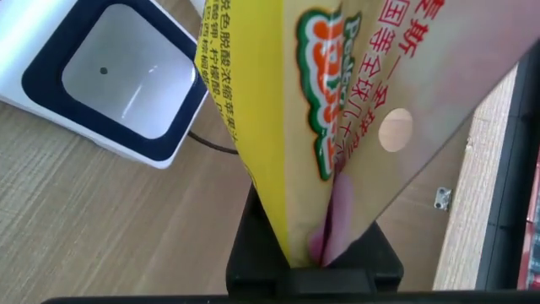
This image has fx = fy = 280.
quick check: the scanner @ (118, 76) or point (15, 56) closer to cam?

Looks like point (15, 56).

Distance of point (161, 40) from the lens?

21.1cm, roughly.

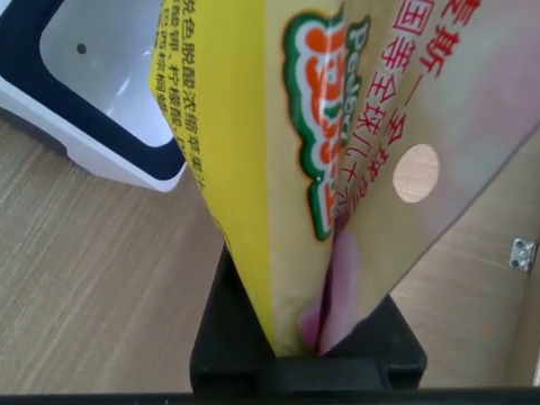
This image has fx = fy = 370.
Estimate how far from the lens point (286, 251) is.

6.1cm, roughly.

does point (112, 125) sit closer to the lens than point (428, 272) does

Yes

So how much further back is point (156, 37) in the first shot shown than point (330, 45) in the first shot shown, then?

Roughly 16.2cm farther from the camera.

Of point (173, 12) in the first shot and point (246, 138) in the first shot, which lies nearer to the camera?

The nearer one is point (246, 138) in the first shot.

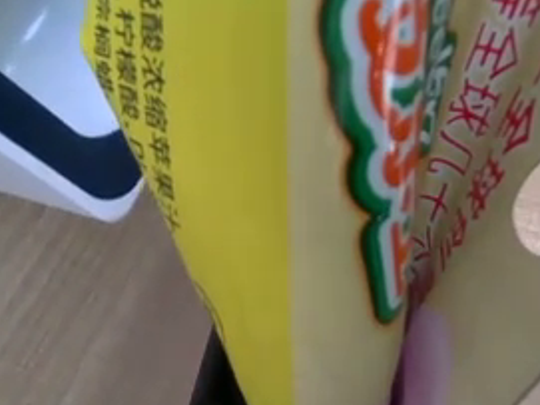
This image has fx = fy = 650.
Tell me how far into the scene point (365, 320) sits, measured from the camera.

About 6.0cm from the camera.

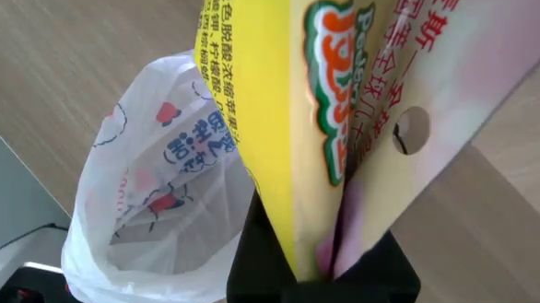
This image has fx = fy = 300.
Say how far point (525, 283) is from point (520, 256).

3.7cm

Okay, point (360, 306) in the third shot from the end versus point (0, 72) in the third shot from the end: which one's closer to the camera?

Point (360, 306) in the third shot from the end is closest.

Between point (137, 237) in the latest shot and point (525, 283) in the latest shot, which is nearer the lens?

The closer one is point (137, 237) in the latest shot.

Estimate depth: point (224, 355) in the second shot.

Close to 6.8cm.

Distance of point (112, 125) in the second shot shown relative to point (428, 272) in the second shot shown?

Just about 31.8cm.

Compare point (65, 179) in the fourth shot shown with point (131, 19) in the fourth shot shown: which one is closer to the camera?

Point (65, 179) in the fourth shot shown, by the look of it.

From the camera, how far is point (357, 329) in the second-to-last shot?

That's 6.0cm.

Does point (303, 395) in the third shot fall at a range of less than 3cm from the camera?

No

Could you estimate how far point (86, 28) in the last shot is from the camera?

The depth is 37.9cm.

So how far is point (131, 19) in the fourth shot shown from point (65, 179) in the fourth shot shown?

That's roughly 21.8cm.

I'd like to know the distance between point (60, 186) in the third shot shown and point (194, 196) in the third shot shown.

The distance is about 11.9cm.

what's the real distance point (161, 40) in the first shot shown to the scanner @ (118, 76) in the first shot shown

That's roughly 4.4cm.

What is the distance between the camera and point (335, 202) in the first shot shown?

Depth: 6.5cm.

